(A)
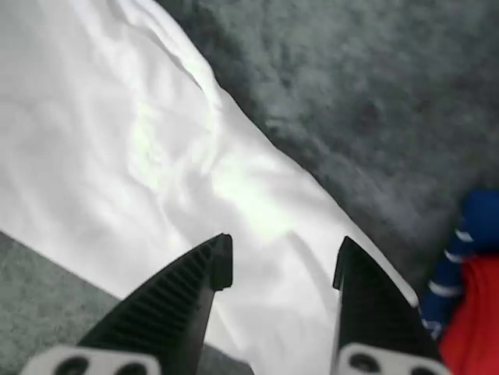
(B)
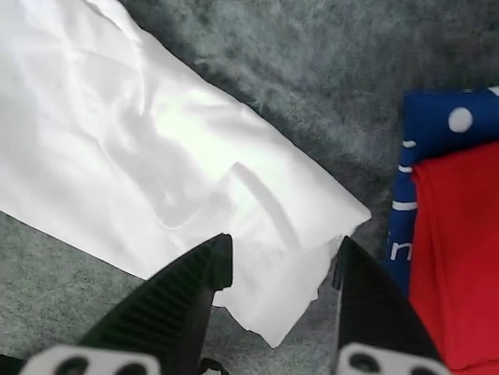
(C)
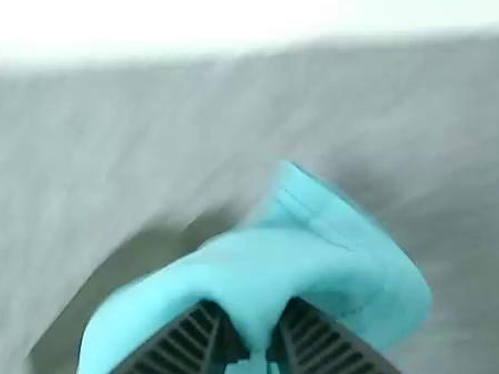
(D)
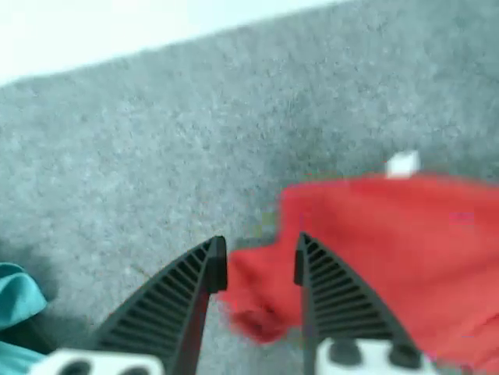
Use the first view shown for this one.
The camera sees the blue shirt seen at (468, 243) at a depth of 0.168 m.
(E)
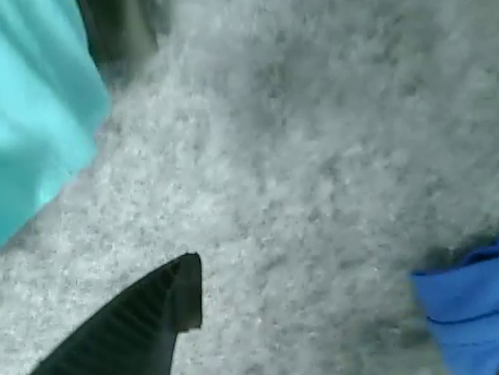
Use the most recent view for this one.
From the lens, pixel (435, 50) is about 0.140 m away.
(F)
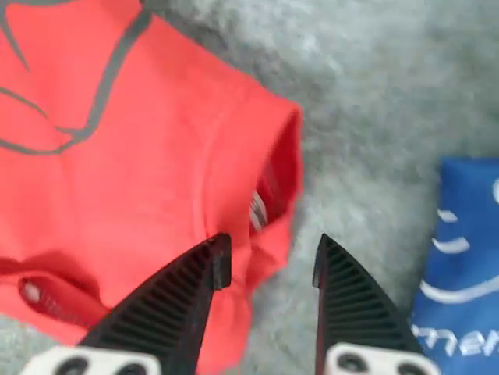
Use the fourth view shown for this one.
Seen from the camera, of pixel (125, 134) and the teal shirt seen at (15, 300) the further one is pixel (125, 134).
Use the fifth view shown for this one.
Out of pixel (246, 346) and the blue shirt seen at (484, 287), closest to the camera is the blue shirt seen at (484, 287).
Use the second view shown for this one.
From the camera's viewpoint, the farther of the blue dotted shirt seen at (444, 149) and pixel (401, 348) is the blue dotted shirt seen at (444, 149).
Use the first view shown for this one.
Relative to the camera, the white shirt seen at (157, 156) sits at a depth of 0.165 m.
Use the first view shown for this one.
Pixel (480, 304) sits 0.156 m from the camera.
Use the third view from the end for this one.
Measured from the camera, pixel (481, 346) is 0.163 m away.
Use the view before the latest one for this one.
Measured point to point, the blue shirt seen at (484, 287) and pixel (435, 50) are 0.076 m apart.
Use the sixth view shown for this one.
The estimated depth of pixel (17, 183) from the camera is 0.150 m.
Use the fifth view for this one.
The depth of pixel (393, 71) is 0.143 m.
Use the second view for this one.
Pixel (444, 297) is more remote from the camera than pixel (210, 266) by 0.063 m.
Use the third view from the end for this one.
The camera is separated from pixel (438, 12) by 0.311 m.
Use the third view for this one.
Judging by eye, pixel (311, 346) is 0.103 m from the camera.
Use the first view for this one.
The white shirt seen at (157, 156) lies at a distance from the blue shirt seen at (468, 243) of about 0.153 m.
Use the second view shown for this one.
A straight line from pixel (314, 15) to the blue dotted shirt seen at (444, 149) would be 0.086 m long.
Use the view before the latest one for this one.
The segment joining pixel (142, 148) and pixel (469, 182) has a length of 0.104 m.
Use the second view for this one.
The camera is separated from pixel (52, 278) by 0.228 m.
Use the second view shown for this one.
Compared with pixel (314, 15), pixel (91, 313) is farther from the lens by 0.080 m.
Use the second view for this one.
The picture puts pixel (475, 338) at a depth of 0.185 m.
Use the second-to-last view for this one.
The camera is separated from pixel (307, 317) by 0.186 m.
